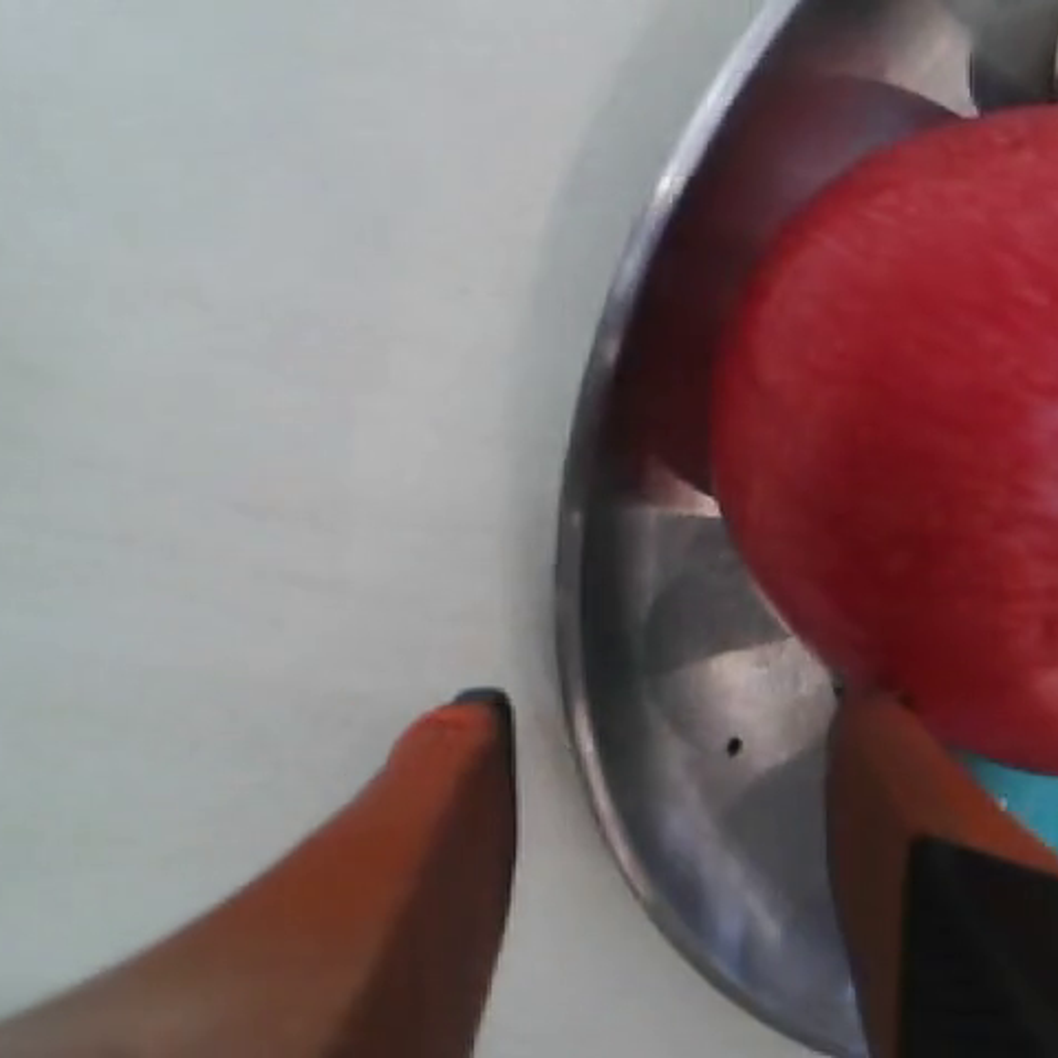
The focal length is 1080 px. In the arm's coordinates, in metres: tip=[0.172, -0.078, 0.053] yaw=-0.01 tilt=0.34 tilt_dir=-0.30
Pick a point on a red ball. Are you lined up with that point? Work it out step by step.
Red ball: at (1048, 422)
Spot straight below the gripper: (582, 573)
Offset right in the image ≈ 0.035 m
Offset up in the image ≈ 0.039 m
Image right, in the arm's axes = (cos(yaw), sin(yaw)) = (cos(-0.01), sin(-0.01)) = (1.000, -0.010)
Image up, in the arm's axes = (-sin(yaw), cos(yaw)) = (0.010, 1.000)
Move = offset right · image right + offset up · image up = 0.035 · (1.000, -0.010) + 0.039 · (0.010, 1.000) = (0.035, 0.039) m
New position = tip + move = (0.172, -0.078) + (0.035, 0.039) = (0.207, -0.039) m
Distance to move = √(0.035² + 0.039²) = 0.052 m
Lined up (within 0.02 m)? 0.052 ≥ 0.02, so no
